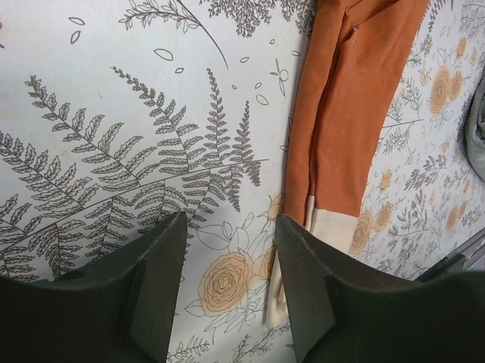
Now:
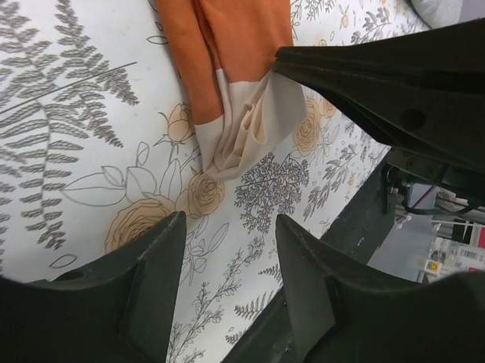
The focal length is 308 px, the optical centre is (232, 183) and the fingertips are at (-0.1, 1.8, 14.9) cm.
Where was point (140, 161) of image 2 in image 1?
[245, 225]
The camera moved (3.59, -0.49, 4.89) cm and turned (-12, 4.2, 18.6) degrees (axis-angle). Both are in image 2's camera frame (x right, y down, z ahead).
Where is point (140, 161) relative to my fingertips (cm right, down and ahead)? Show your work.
Same point in image 1: (245, 225)
Lens distortion: small
Corrected for the turn = (245, 225) rotated by (12, -4.2, -18.6) degrees = (225, 159)
Shift in x = 225 - 140 = 85 px
Pixels from centre = 225 - 232 = -7 px
Depth = (focal length · move right - pixels from centre · move ahead) / shift = (308 · 3.59 - (-7) · 4.89) / 85 = (1105.72 - (-34.23)) / 85 = 1139.95 / 85 = 13.4 cm
Right of the camera = (x - centre x) · depth / focal length = (140 - 232) · 13.4 / 308 = -4.0 cm
Down from the camera = (y - centre y) · depth / focal length = (161 - 183) · 13.4 / 308 = -1.0 cm
From the fingertips = (right, down, depth) - fingertips = (-4.0, -1.0, 13.4) - (-0.1, 1.8, 14.9) = (-3.9, -2.8, -1.5) cm
Between the fingers? no
